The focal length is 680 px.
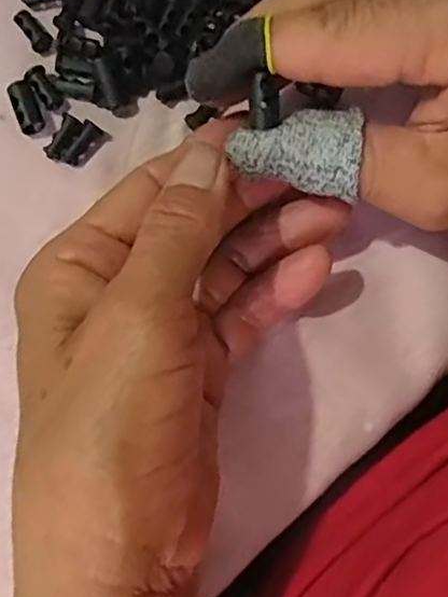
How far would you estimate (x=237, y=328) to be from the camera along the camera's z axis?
22.4 cm

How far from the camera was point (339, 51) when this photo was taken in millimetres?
182

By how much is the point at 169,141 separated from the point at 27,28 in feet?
0.226

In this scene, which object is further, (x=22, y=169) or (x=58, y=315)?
(x=22, y=169)

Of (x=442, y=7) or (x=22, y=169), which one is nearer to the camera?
(x=442, y=7)

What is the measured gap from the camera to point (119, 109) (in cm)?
24.7

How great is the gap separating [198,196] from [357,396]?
9.2 centimetres

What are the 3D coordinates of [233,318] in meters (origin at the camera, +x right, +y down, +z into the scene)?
(0.003, 0.006, 0.224)

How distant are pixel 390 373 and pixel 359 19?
4.56 inches

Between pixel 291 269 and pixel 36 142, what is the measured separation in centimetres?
10.4

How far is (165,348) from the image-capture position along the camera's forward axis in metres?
0.164

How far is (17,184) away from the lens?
24.0cm

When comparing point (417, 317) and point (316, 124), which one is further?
point (417, 317)

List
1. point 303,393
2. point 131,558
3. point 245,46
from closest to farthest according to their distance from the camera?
point 131,558, point 245,46, point 303,393

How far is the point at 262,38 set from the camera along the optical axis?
189 millimetres

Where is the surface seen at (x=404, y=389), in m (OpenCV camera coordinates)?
(0.061, 0.030, 0.237)

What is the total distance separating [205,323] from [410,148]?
8.2cm

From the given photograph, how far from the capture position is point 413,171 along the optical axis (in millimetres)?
195

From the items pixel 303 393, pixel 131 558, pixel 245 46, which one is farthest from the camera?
pixel 303 393

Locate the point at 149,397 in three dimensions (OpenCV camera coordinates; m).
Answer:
(-0.017, 0.023, 0.160)

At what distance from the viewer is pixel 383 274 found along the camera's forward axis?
0.782ft

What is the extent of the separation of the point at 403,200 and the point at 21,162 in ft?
0.437

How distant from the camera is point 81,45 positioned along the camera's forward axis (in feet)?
0.808
